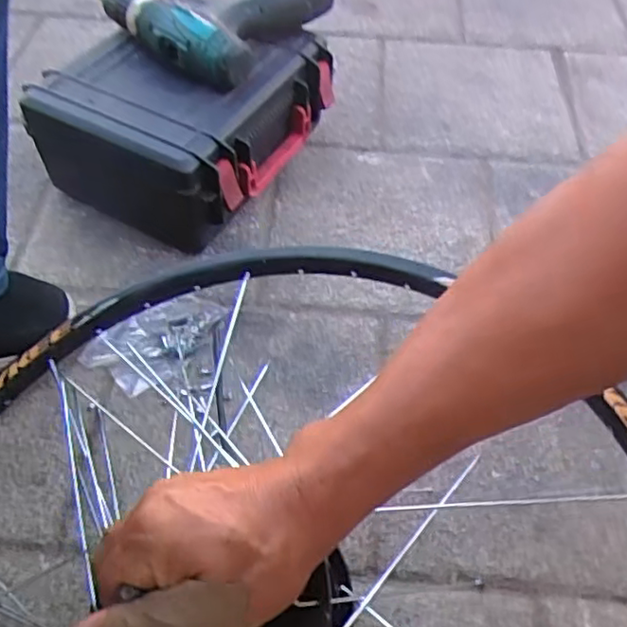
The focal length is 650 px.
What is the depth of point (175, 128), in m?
0.635
